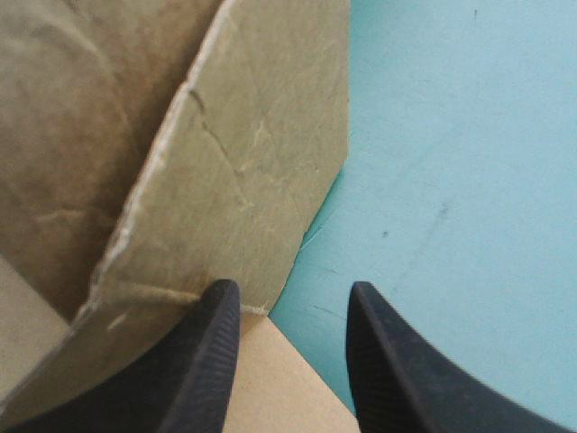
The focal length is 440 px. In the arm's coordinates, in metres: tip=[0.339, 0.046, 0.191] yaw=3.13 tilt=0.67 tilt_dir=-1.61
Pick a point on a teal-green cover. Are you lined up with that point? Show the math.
Teal-green cover: pixel (451, 135)
Going straight down, the gripper lands at: (283, 323)
Error right in the image ~ 0.099 m
Error up in the image ~ 0.111 m
Image right, in the arm's axes = (cos(yaw), sin(yaw)) = (cos(3.13), sin(3.13)) = (-1.000, 0.012)
Image up, in the arm's axes = (-sin(yaw), cos(yaw)) = (-0.012, -1.000)
Move = error right * image right + error up * image up = 0.099 * (-1.000, 0.012) + 0.111 * (-0.012, -1.000) = (-0.100, -0.110) m
New position = tip + move = (0.339, 0.046) + (-0.100, -0.110) = (0.239, -0.064) m
Distance to move = sqrt((-0.100)**2 + (-0.110)**2) = 0.149 m
Lined up (within 0.02 m)? 0.149 >= 0.02, so no
